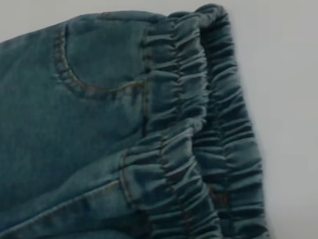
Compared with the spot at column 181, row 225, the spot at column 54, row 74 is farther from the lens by 9.8 cm.
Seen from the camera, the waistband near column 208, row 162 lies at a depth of 27.1 cm.
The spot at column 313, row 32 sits 28.4 cm from the camera.
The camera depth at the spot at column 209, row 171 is 26.9 cm.
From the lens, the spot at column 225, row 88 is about 28.8 cm away.
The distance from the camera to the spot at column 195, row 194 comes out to 25.6 cm.
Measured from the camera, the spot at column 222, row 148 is 27.5 cm away.
